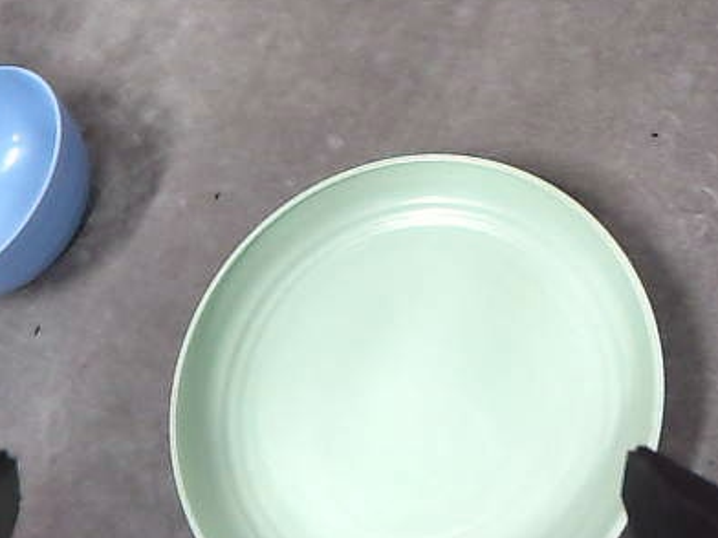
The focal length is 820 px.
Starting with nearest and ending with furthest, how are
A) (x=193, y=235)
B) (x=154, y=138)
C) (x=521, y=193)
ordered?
(x=521, y=193) → (x=193, y=235) → (x=154, y=138)

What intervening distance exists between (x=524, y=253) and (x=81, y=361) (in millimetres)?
228

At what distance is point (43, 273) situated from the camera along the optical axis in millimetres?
450

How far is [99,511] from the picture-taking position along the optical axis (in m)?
0.376

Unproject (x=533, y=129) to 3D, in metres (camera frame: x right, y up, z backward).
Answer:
(0.078, 0.063, -0.374)

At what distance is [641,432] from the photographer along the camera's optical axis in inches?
11.30

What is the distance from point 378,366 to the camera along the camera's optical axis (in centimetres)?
34.9

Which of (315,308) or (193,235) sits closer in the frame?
(315,308)

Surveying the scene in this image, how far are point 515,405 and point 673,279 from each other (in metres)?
0.078

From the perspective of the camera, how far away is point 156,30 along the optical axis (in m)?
0.496

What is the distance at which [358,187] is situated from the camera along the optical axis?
36.6cm

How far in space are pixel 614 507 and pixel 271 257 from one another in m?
0.175

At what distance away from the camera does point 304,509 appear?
334mm

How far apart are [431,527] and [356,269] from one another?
115mm

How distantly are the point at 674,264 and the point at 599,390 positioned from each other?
60 millimetres

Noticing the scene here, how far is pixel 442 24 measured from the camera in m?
0.417

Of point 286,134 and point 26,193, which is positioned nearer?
point 286,134

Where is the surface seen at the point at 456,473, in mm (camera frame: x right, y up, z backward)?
(38, -79, -320)

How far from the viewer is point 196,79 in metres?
0.465

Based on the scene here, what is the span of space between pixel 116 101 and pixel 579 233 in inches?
11.55

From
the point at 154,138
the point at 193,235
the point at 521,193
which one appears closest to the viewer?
the point at 521,193

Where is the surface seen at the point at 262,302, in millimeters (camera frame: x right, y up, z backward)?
(-43, -15, -370)
